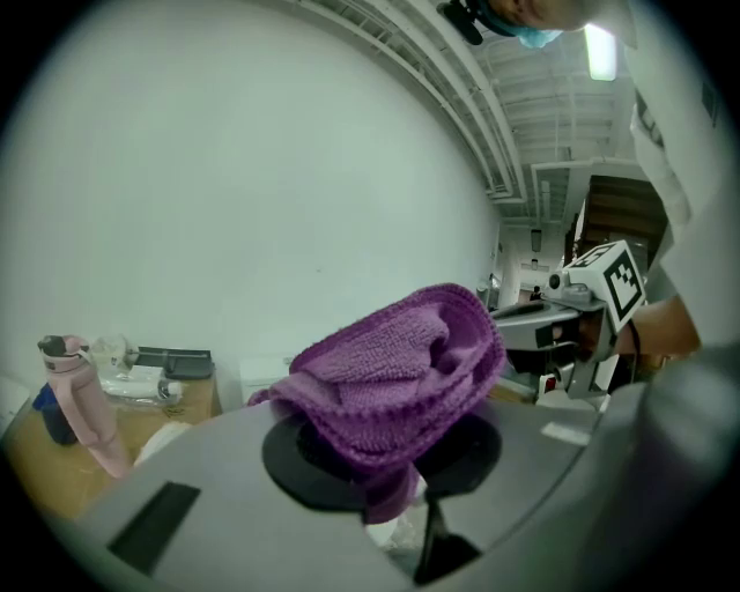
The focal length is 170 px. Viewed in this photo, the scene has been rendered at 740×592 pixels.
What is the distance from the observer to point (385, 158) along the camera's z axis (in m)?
0.86

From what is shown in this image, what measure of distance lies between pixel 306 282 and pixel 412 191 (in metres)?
0.90

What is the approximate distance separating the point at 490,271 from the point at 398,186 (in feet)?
7.78

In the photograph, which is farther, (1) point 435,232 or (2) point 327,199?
(1) point 435,232

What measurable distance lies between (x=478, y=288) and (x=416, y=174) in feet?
5.69

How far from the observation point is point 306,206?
2.180 feet

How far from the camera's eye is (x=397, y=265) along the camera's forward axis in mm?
1064

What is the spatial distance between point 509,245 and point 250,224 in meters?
4.77

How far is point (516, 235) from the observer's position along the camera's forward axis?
3252 millimetres

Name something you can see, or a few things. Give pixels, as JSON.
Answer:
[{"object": "cloth", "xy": [393, 364]}]

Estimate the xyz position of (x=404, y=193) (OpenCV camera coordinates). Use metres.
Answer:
(0.206, -0.646, 1.002)

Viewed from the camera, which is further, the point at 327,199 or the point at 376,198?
the point at 376,198

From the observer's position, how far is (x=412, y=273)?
1168 millimetres

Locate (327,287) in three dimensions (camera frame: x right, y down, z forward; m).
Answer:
(-0.203, -0.038, 0.795)

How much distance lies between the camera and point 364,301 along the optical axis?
94.4 centimetres

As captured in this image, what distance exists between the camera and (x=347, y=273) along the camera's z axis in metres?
0.85

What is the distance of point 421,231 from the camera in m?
1.17

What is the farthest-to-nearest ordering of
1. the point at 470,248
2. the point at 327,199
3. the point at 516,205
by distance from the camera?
the point at 516,205
the point at 470,248
the point at 327,199
